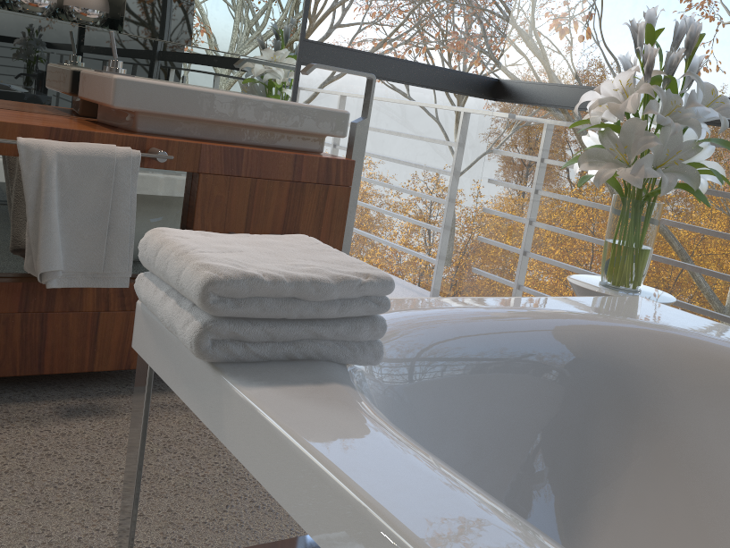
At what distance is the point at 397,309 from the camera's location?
4.98 feet

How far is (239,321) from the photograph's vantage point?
1.07 meters

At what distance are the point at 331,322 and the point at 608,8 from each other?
4798mm

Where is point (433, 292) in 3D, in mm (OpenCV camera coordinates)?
(730, 197, 8419)

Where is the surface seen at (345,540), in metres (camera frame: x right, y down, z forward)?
(-0.02, 0.26, 0.79)

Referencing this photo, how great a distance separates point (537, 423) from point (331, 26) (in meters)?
24.1

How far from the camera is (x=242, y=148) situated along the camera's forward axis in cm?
225

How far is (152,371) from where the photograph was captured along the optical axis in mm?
1274

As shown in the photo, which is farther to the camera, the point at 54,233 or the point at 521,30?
the point at 521,30

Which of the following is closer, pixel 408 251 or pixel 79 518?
pixel 79 518

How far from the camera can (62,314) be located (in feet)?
6.87

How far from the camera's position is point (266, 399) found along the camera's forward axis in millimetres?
976

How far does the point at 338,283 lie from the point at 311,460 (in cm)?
33

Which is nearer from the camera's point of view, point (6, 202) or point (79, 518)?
point (79, 518)

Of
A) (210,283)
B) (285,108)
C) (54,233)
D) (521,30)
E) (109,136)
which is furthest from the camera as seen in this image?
(521,30)

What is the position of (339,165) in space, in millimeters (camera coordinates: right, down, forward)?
(-78, -336, 2447)

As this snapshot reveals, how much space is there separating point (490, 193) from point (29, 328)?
4.32m

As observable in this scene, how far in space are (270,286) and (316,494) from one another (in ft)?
1.06

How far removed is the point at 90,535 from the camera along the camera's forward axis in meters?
1.53

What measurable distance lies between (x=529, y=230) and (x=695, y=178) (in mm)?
6013

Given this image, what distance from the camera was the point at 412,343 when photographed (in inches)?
56.1

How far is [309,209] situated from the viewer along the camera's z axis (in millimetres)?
2427

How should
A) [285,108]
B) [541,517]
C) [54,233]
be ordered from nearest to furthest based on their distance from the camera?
[541,517]
[54,233]
[285,108]
